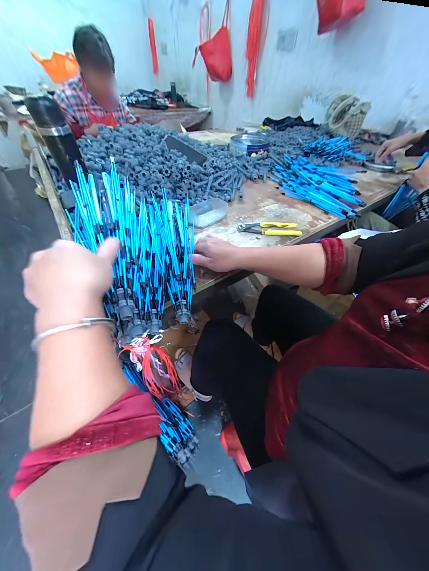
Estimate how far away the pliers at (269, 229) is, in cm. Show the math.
Opposite edges: (237, 227), (300, 230)
Physical span across the view ≈ 16.7 cm
Span in the image = sqrt((300 - 237)^2 + (230 - 227)^2) = 63 px
Focal length ≈ 190 px
Distance = focal length * physical span / span in the image = 190 * 16.7 / 63 = 50.4 cm
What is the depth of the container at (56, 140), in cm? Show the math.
Opposite edges: (33, 96), (77, 181)
Physical span across the view ≈ 23.5 cm
Span in the image = sqrt((77 - 33)^2 + (181 - 96)^2) = 96 px
Distance = focal length * physical span / span in the image = 190 * 23.5 / 96 = 46.5 cm
